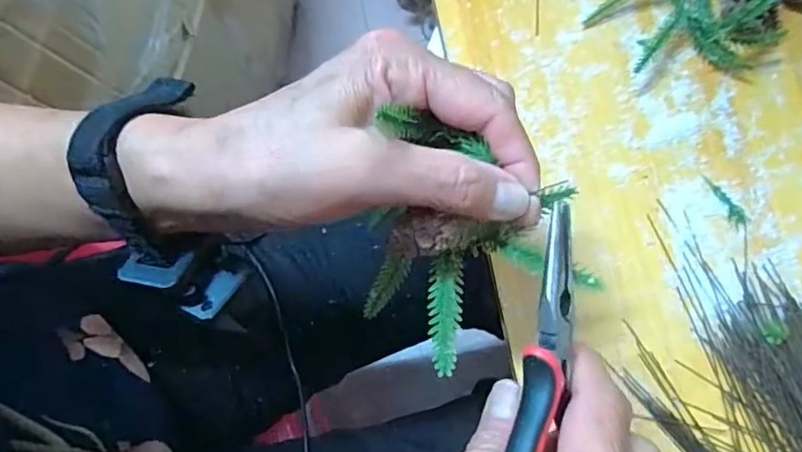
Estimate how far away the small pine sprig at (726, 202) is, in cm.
33.4
